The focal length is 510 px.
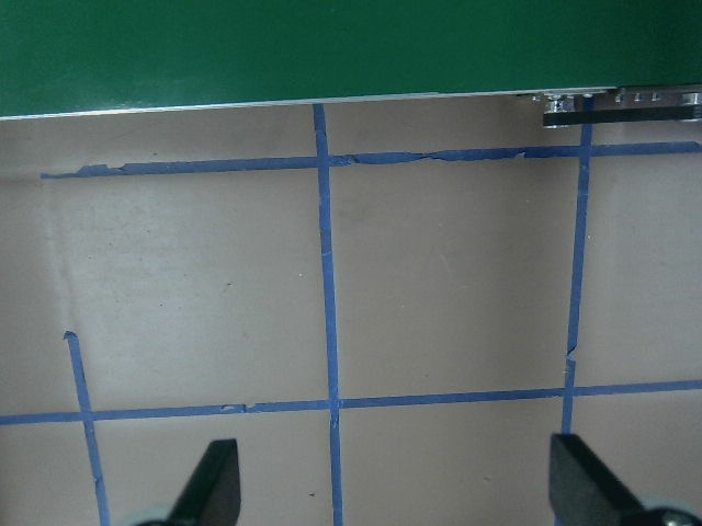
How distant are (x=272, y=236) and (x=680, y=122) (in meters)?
0.383

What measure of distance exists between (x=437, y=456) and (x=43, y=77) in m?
0.485

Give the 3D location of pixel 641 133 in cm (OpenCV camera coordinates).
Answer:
(25.5, -11.4, 45.5)

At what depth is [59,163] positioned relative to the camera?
44.6cm

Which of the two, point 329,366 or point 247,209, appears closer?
point 247,209

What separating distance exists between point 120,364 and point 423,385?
0.299 metres

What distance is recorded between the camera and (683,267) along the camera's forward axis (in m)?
0.486

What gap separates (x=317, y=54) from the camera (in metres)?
0.363

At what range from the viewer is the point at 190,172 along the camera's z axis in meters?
0.451

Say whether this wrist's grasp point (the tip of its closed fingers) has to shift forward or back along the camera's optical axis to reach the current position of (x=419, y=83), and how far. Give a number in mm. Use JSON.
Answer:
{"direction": "forward", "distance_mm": 209}

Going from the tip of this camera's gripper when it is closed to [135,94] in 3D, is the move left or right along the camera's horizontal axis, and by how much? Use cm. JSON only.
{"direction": "left", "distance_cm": 17.1}

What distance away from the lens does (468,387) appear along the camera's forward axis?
51.0 cm

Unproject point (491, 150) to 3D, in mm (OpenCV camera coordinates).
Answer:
(120, -98, 454)

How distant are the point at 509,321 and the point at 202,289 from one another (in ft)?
0.972

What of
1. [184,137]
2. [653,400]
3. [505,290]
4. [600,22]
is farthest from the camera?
[653,400]

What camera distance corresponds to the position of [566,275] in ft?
1.590

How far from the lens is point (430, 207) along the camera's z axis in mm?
465

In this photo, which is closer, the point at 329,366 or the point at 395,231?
the point at 395,231

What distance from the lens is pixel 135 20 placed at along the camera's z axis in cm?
35.5

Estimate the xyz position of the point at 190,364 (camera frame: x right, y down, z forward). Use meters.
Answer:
(-0.163, 0.102, 0.495)

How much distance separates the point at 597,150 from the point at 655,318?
0.587 ft

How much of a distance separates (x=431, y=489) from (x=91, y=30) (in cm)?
51.8

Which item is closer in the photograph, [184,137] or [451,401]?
[184,137]

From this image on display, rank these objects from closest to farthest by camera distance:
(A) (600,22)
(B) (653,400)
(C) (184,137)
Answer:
1. (A) (600,22)
2. (C) (184,137)
3. (B) (653,400)

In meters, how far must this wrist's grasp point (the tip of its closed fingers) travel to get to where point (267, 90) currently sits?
0.286

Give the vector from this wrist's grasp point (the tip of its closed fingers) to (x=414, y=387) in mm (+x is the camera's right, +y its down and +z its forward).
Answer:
(46, 68, 348)

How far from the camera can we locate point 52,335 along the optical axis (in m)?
0.484
